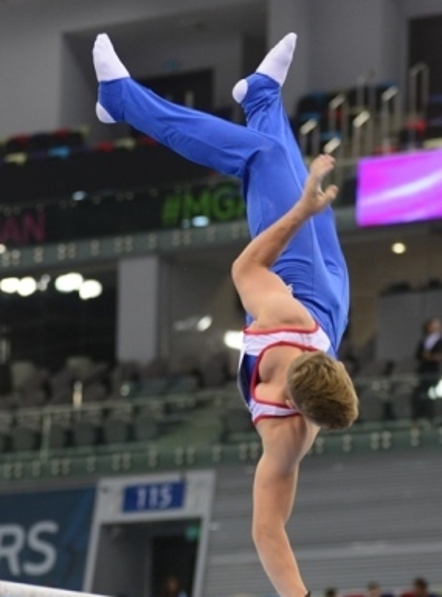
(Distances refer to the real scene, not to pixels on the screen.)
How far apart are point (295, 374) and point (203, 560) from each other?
14.6 meters

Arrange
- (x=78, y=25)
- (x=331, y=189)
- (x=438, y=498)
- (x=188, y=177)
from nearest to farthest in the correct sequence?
(x=331, y=189), (x=438, y=498), (x=188, y=177), (x=78, y=25)

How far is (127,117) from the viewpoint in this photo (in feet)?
23.1

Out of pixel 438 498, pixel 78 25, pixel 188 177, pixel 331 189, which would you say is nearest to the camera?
pixel 331 189

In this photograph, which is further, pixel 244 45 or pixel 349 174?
pixel 244 45

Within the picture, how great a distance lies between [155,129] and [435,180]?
550 inches

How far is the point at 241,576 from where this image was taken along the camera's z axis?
1946 centimetres

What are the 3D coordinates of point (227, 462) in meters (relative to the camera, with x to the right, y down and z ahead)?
(0.07, 1.75, 19.79)

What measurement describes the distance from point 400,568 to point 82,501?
12.7 feet

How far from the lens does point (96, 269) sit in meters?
25.1

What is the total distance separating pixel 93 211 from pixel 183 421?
4.03 metres

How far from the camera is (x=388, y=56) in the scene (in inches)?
976

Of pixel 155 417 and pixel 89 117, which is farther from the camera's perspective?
pixel 89 117

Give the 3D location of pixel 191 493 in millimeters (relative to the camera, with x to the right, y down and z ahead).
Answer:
(-319, 2104, 19993)

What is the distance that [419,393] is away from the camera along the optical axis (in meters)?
18.4

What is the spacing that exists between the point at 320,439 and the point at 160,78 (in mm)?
9814

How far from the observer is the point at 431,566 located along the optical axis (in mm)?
18500

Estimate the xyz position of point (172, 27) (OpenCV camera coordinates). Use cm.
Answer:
(-69, -391, 2706)

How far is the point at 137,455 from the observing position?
20.2m

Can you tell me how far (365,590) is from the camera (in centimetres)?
1842

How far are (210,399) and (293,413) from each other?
1397 cm

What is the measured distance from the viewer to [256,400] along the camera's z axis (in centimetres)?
587
